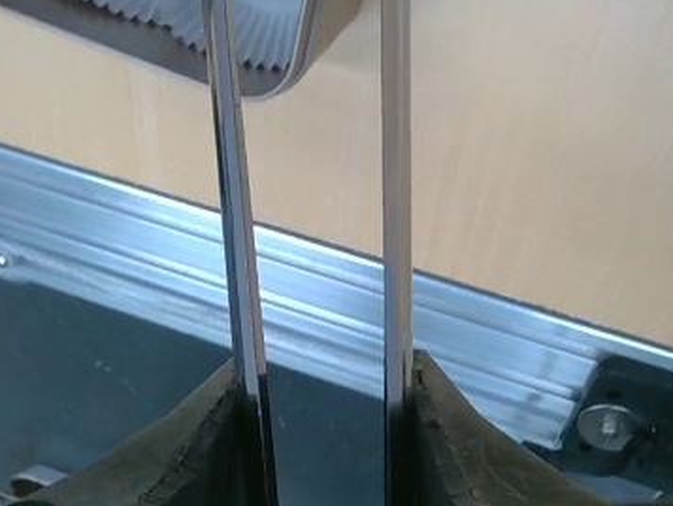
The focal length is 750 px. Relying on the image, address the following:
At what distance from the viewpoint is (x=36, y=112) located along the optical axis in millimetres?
350

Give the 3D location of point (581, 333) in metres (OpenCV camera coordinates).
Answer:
(0.106, 0.035, 0.318)

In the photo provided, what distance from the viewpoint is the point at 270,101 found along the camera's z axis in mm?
300

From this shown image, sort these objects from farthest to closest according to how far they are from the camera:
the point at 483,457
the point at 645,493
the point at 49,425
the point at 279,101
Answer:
the point at 49,425 → the point at 645,493 → the point at 279,101 → the point at 483,457

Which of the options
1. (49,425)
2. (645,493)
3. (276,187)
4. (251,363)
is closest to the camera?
(251,363)

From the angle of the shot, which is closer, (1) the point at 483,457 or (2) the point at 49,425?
(1) the point at 483,457

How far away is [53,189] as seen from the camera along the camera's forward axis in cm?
37.7

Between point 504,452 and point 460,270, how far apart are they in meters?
0.231

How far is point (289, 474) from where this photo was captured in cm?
46.0

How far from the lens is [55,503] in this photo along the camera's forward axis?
0.250 feet

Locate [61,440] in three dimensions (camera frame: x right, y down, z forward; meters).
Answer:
(-0.197, 0.134, 0.533)

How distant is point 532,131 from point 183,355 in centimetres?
24.3

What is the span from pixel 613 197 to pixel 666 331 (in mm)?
69

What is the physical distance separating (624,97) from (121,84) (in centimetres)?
20.4

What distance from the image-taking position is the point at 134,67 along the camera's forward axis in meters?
0.314

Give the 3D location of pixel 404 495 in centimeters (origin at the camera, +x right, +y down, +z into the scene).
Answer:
(1.1, 3.8, 11.6)

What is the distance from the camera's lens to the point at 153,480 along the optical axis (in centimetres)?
8.4

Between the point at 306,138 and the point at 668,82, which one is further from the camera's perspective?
the point at 306,138

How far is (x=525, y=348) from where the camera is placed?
0.334 m

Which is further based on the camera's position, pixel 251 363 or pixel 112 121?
pixel 112 121

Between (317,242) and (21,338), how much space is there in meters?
0.237

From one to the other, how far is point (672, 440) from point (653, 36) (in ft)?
0.671

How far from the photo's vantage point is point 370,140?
0.295 meters
